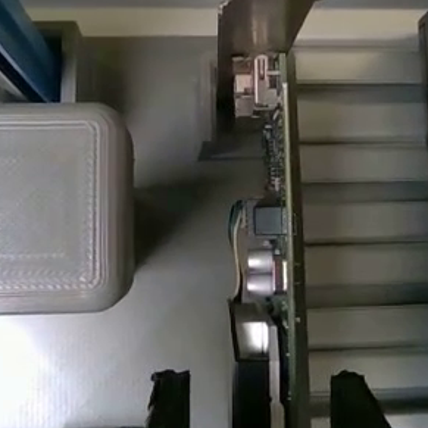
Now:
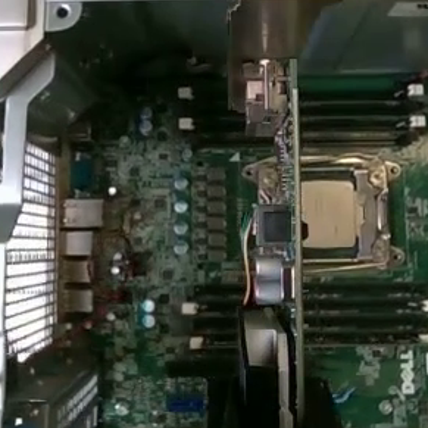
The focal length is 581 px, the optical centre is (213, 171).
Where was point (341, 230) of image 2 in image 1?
out of view
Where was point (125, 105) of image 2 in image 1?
out of view
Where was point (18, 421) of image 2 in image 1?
out of view
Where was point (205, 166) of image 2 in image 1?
out of view
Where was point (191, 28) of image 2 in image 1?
out of view
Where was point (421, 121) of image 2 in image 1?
out of view
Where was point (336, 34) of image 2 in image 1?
out of view
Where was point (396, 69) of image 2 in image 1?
out of view
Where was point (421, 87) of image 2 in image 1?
out of view
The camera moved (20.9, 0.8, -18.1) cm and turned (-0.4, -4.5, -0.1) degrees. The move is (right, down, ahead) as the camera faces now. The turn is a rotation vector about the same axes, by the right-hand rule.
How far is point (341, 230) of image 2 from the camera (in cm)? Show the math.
In image 1: out of view, so can't triangulate
Estimated depth ~ 36.7 cm
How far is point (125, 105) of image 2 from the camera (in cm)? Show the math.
In image 1: out of view, so can't triangulate
Estimated depth ~ 38.9 cm
